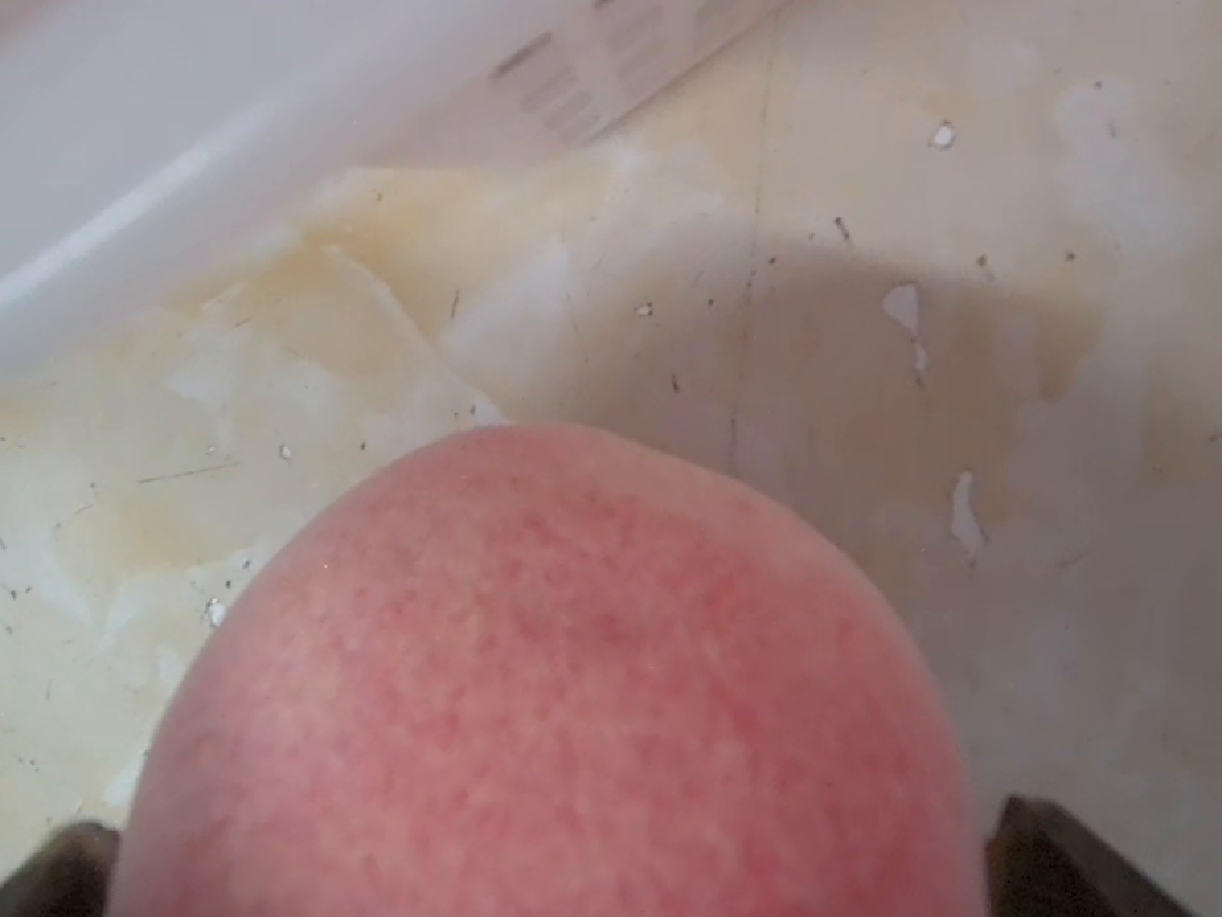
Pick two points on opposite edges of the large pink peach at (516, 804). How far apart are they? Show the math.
True span ~ 6.7 cm
Edges: (134, 804), (971, 804)
Apparent span = 971 - 134 = 837 px
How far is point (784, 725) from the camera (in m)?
0.06
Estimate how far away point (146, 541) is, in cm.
15.8
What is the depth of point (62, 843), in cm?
8.9
